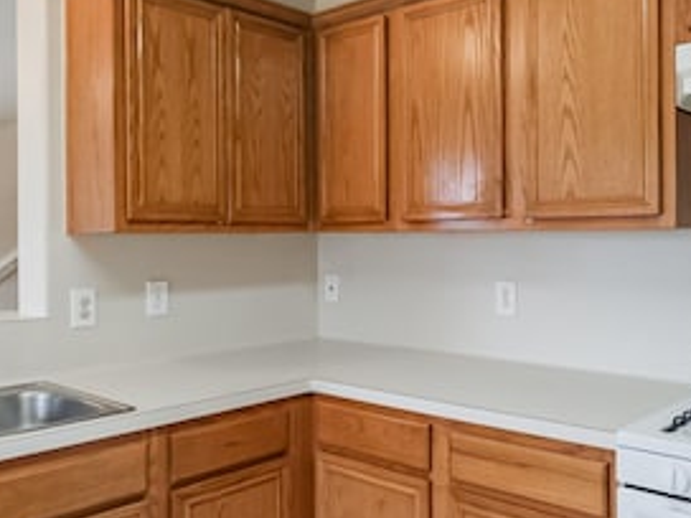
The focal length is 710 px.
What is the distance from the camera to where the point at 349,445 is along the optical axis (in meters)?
2.18

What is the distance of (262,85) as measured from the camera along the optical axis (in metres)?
2.49

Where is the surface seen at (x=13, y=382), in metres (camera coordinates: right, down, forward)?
(-0.99, 0.36, 2.21)

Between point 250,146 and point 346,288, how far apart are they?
0.83 m

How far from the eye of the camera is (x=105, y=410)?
191 centimetres

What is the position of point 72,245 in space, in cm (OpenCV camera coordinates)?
(-87, -5, 234)

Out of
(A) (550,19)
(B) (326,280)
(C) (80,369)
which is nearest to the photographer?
(A) (550,19)

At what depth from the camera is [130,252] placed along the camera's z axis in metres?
2.49

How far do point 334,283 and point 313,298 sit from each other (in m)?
0.12

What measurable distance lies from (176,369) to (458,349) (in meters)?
0.99

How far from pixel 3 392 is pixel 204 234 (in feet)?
2.57

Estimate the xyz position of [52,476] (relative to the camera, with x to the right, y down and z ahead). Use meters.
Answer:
(-0.68, 0.50, 1.73)

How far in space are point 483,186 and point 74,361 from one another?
1413 mm

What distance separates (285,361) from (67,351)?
71 centimetres

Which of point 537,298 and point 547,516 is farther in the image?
point 537,298

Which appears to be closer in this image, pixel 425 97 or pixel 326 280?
pixel 425 97

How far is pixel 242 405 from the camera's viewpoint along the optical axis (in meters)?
2.09

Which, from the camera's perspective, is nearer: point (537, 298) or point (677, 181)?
point (677, 181)

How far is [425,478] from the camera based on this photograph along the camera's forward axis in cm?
199

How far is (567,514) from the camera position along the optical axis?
1.71 metres

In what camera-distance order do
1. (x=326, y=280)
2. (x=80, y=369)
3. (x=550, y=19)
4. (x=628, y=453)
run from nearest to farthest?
(x=628, y=453), (x=550, y=19), (x=80, y=369), (x=326, y=280)

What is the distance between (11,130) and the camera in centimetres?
715

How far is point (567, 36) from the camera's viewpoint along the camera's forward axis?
6.42ft
